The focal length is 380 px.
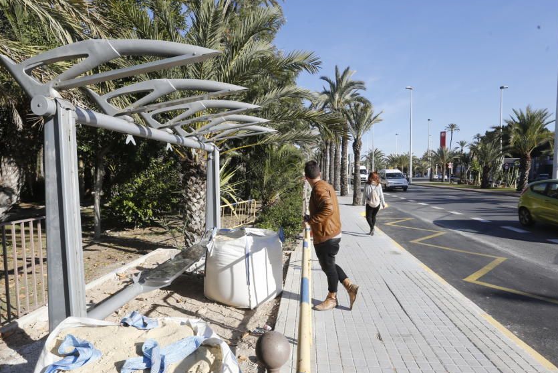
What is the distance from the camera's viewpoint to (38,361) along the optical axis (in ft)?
7.31

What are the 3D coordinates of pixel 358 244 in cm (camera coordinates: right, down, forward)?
(189, 138, 925)

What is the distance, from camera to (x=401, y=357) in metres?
3.50

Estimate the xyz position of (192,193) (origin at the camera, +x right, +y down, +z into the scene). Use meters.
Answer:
(-1.82, 0.16, 7.97)

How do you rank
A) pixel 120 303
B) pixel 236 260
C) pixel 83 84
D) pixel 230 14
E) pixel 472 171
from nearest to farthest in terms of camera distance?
pixel 83 84 → pixel 120 303 → pixel 236 260 → pixel 230 14 → pixel 472 171

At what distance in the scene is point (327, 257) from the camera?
4620mm

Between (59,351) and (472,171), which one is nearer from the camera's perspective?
(59,351)

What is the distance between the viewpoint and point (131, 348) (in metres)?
2.42

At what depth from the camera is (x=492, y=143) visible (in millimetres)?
39468

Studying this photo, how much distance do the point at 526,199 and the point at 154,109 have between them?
40.4 feet

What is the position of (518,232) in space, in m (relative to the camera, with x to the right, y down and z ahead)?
(6.86, 1.33, 11.31)

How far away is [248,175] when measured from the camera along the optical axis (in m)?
15.3

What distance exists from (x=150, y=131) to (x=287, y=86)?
557 cm

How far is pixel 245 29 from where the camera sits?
7628 millimetres

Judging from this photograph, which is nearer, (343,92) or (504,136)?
(343,92)

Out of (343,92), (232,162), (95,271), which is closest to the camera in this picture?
(95,271)

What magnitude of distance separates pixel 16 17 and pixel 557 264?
37.8ft

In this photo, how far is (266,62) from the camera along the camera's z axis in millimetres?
7916

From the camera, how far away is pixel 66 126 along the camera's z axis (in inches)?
111

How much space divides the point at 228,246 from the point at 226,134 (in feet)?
8.77

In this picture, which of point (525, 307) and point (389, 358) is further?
point (525, 307)

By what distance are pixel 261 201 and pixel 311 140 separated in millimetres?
4802

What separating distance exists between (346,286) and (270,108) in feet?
26.7
